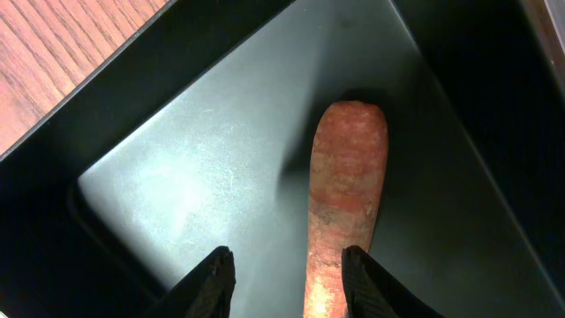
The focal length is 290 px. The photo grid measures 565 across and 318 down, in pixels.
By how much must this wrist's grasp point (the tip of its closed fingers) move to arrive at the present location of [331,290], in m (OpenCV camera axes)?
(0.020, 0.018, 0.019)

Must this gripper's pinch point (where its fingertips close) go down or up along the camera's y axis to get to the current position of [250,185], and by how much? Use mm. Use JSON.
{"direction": "up", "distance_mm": 22}

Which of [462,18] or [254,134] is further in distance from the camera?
[254,134]

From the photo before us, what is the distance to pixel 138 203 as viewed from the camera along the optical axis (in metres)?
0.136

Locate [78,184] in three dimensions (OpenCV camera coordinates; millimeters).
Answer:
(-98, 12, 135)

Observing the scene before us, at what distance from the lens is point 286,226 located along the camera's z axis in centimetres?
13.2

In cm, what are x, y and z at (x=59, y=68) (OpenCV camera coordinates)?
(-9.5, -3.9, 12.0)

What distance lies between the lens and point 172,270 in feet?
0.476

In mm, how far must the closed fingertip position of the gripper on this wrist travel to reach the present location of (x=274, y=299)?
62

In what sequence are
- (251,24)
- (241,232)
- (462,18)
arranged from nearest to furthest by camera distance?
1. (462,18)
2. (251,24)
3. (241,232)

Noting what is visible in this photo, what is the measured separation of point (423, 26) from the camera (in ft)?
0.326

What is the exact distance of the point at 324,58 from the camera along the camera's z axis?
4.35 inches

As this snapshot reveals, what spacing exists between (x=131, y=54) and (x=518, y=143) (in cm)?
12.3

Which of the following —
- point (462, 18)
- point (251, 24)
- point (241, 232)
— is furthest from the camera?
point (241, 232)

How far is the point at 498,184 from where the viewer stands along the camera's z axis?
0.117 metres

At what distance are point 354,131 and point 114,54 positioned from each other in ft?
0.242

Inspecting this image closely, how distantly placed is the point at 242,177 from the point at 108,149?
0.204 ft

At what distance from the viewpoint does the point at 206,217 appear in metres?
0.135

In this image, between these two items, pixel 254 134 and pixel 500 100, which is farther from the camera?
pixel 254 134

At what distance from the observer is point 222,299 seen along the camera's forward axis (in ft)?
0.268

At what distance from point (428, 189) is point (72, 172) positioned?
6.21 inches

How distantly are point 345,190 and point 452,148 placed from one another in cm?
5.3

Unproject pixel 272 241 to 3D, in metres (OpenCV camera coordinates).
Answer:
(-0.006, 0.039, 0.135)

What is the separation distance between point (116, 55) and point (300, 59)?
2.48 inches

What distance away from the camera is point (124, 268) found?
0.144 meters

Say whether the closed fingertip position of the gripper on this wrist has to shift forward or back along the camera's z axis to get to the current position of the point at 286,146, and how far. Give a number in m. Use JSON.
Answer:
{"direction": "forward", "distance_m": 0.026}
